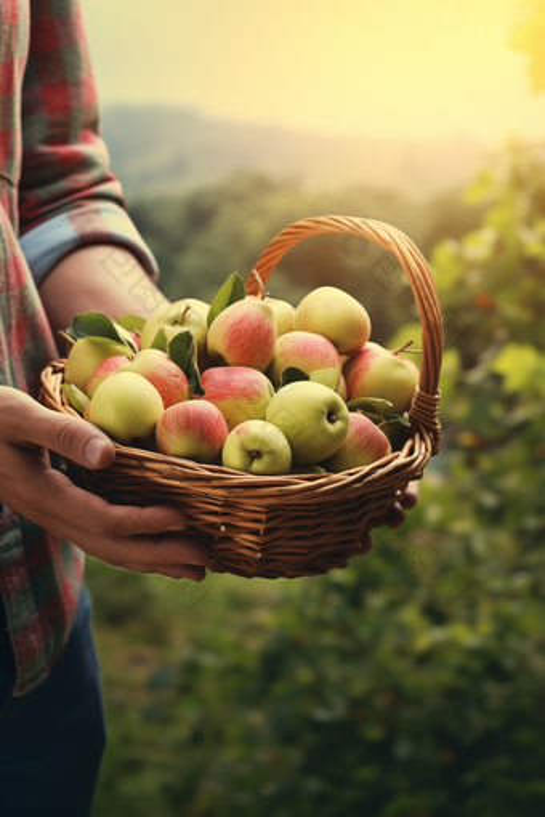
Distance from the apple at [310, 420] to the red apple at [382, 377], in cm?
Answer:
~13.3 cm.
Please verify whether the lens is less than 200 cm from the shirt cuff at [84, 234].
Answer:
Yes.
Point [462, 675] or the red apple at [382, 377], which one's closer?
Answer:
The red apple at [382, 377].
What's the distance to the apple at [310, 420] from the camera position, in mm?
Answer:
~898 mm.
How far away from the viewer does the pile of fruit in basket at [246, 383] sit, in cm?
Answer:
~94.1 cm.
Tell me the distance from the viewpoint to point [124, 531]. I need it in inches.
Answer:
~33.9 in.
